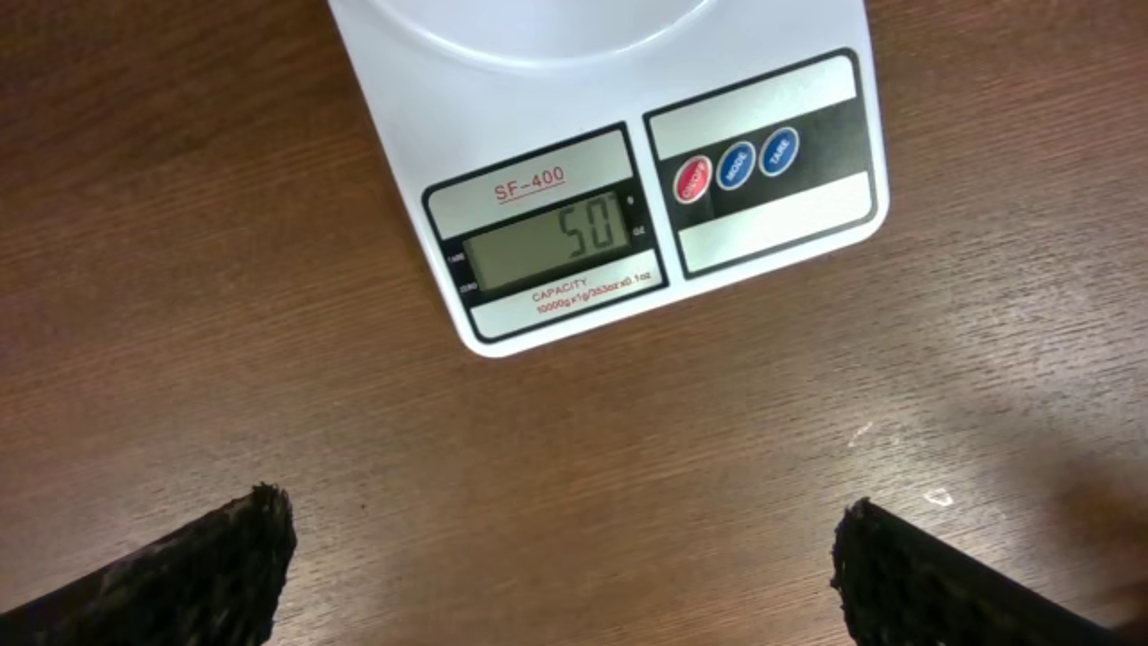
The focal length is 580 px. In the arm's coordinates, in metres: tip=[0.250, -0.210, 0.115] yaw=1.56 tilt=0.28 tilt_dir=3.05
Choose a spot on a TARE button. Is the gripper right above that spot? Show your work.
TARE button: pixel (691, 180)
Where the gripper would land: (564, 354)
Gap right in the picture ≈ 0.040 m
Gap up in the picture ≈ 0.062 m
Picture right, in the arm's axes = (cos(yaw), sin(yaw)) = (cos(1.56), sin(1.56)) = (0.011, 1.000)
Picture up, in the arm's axes = (-sin(yaw), cos(yaw)) = (-1.000, 0.011)
Move = gap right * picture right + gap up * picture up = 0.040 * (0.011, 1.000) + 0.062 * (-1.000, 0.011) = (-0.062, 0.041) m
Target = tip + move = (0.250, -0.210) + (-0.062, 0.041) = (0.188, -0.169) m
Distance to move = sqrt((-0.062)^2 + 0.041^2) = 0.074 m
Lined up (within 0.02 m)? 0.074 >= 0.02, so no
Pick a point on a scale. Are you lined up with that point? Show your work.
Scale: pixel (635, 149)
Where the gripper would land: (564, 354)
Gap right in the picture ≈ 0.021 m
Gap up in the picture ≈ 0.071 m
Picture right, in the arm's axes = (cos(yaw), sin(yaw)) = (cos(1.56), sin(1.56)) = (0.011, 1.000)
Picture up, in the arm's axes = (-sin(yaw), cos(yaw)) = (-1.000, 0.011)
Move = gap right * picture right + gap up * picture up = 0.021 * (0.011, 1.000) + 0.071 * (-1.000, 0.011) = (-0.071, 0.022) m
Target = tip + move = (0.250, -0.210) + (-0.071, 0.022) = (0.179, -0.188) m
Distance to move = sqrt((-0.071)^2 + 0.022^2) = 0.074 m
Lined up (within 0.02 m)? 0.074 >= 0.02, so no
